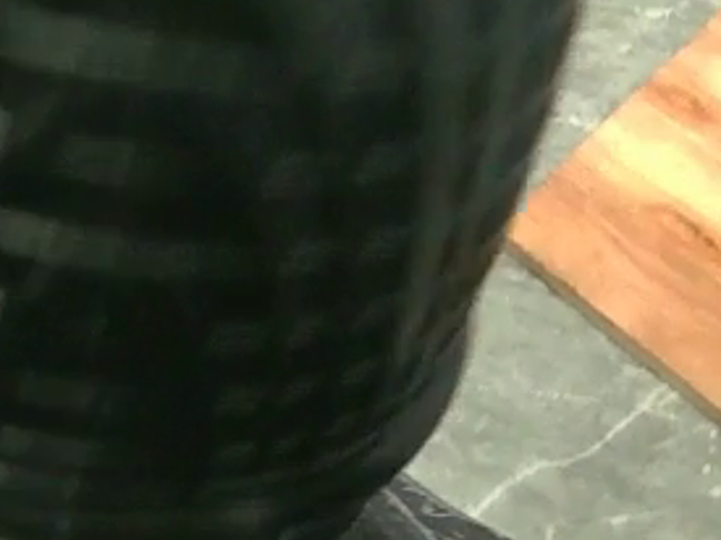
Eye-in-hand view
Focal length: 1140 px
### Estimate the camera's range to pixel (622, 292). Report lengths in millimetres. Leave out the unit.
537

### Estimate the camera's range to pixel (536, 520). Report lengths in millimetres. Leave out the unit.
504

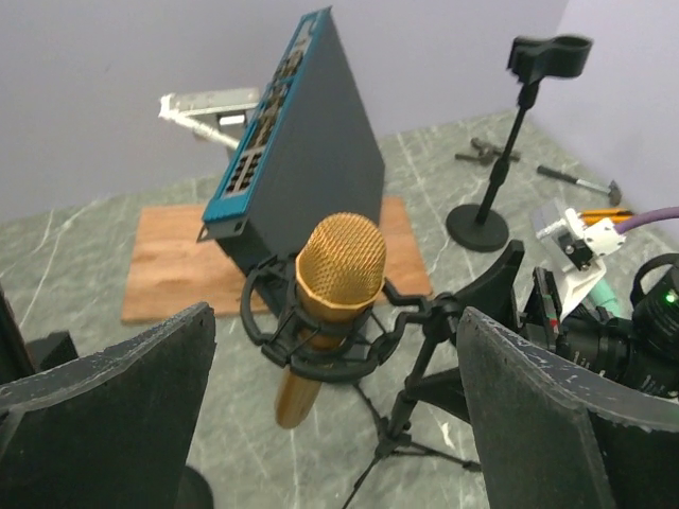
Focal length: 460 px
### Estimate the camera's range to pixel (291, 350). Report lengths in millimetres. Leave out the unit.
261

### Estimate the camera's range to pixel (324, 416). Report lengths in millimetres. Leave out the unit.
559

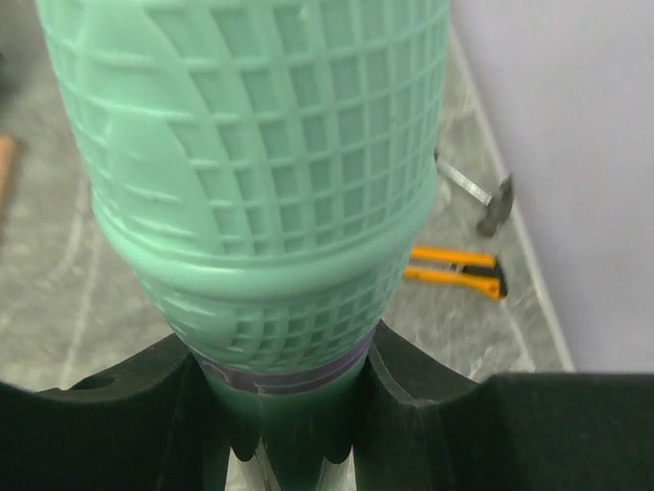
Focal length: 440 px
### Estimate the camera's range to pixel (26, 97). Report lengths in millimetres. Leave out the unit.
391

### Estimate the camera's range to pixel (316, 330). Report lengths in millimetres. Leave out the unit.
70

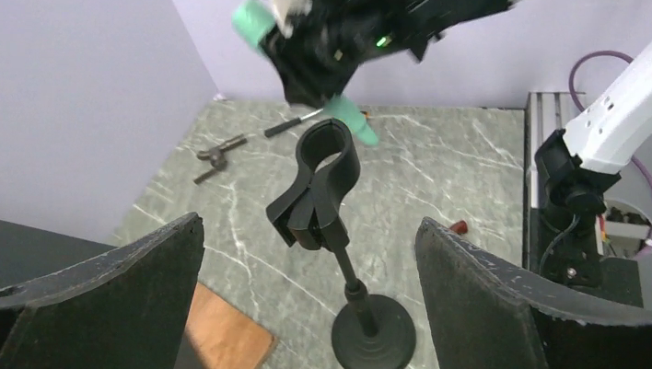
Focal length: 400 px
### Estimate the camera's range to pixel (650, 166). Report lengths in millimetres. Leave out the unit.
592

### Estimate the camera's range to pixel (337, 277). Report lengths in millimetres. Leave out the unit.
592

